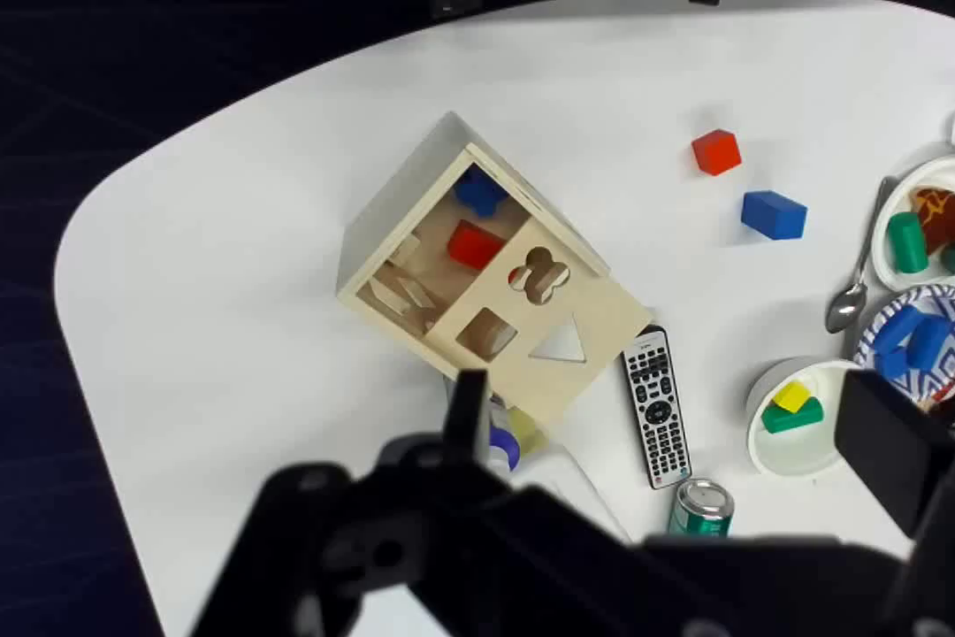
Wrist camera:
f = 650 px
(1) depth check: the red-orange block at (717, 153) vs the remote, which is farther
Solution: the remote
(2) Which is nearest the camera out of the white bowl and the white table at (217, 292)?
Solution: the white table
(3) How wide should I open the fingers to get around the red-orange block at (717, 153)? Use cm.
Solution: 3.8 cm
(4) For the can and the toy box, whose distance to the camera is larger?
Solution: the can
